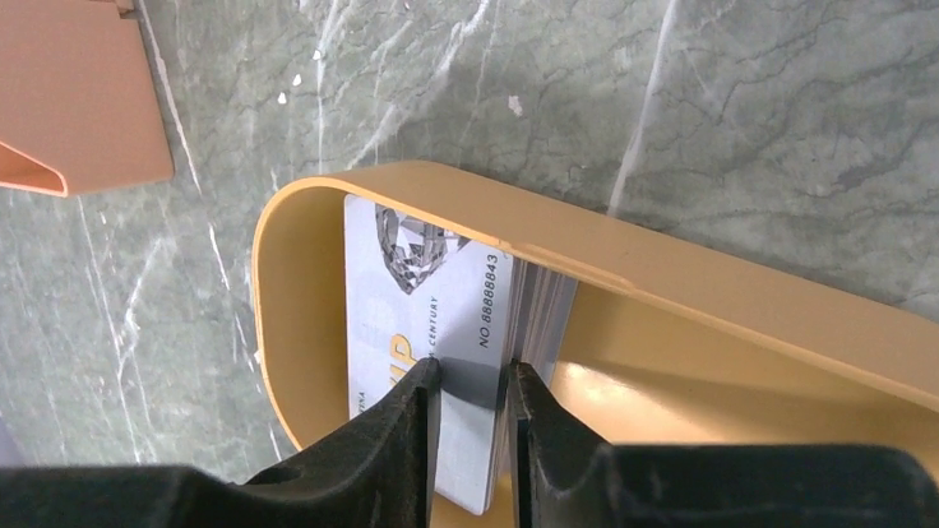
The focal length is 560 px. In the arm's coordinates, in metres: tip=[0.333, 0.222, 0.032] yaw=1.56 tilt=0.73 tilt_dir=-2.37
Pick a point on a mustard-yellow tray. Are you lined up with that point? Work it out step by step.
Mustard-yellow tray: pixel (720, 351)
Going straight down, the gripper lands at: (477, 373)
Gap right in the image: about 0.056 m
Gap up in the image: about 0.011 m
Image right, in the arm's axes = (cos(yaw), sin(yaw)) = (cos(1.56), sin(1.56)) = (0.011, 1.000)
Image up, in the arm's axes = (-sin(yaw), cos(yaw)) = (-1.000, 0.011)
Move = gap right * image right + gap up * image up = 0.056 * (0.011, 1.000) + 0.011 * (-1.000, 0.011) = (-0.010, 0.056) m
Target = tip + move = (0.333, 0.222) + (-0.010, 0.056) = (0.323, 0.278) m
Length of the move = sqrt((-0.010)^2 + 0.056^2) = 0.057 m
Lined up (within 0.02 m)? 0.057 >= 0.02, so no
